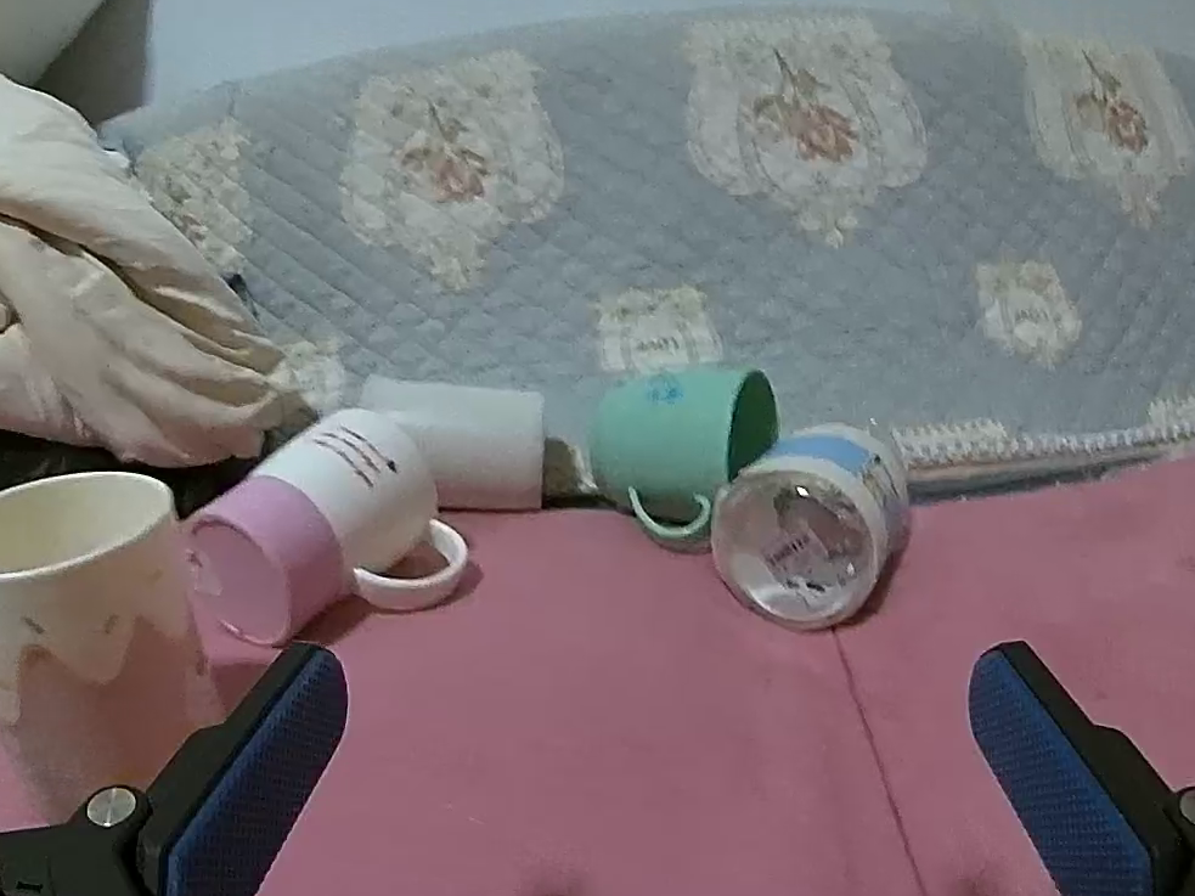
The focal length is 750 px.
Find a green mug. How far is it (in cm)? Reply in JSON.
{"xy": [671, 435], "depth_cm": 40.0}
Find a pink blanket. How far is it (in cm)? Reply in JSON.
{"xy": [644, 885], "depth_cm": 18.1}
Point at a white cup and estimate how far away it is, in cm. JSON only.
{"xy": [50, 595], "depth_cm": 14.9}
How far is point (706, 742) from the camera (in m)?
0.249
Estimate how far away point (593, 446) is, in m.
0.432
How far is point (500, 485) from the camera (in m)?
0.429
